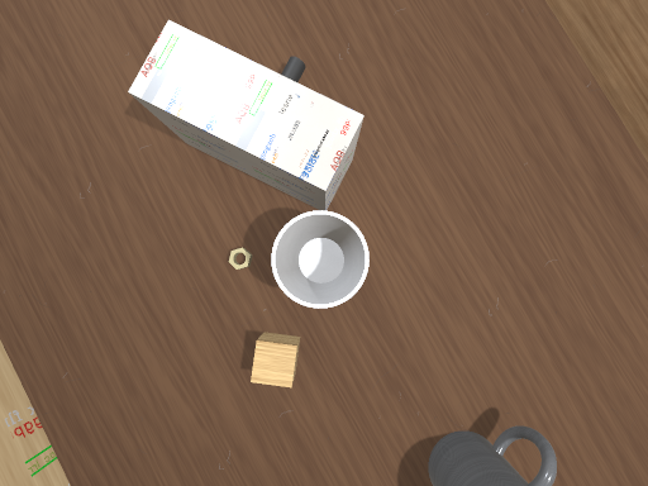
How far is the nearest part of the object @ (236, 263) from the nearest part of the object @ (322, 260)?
4.2 cm.

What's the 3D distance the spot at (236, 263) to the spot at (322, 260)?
8.4 cm.

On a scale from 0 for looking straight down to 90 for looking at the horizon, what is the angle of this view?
4 degrees.

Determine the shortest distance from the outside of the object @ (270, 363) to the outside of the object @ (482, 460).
15.2 cm.

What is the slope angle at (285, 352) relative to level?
0 degrees.

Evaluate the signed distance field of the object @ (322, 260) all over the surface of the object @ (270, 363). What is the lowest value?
4.8 cm.

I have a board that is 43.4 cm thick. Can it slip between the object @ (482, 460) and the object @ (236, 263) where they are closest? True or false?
False.

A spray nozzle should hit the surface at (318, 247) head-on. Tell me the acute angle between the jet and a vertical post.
0 degrees.

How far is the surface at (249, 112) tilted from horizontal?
0 degrees.

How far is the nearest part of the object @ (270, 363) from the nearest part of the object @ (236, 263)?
6.7 cm.

